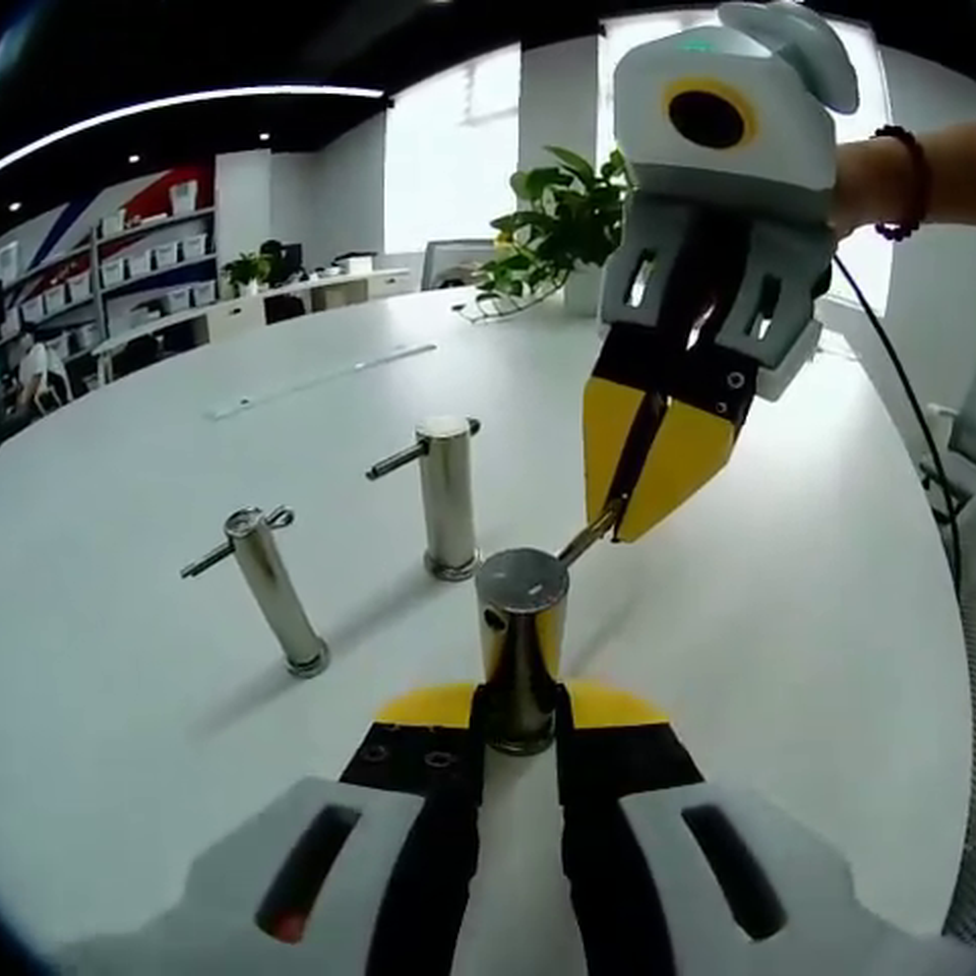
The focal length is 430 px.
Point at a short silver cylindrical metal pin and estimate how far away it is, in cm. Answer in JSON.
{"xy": [519, 580], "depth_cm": 9.1}
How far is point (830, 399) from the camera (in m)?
0.451
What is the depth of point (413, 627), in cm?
15.6
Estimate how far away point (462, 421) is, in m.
0.156
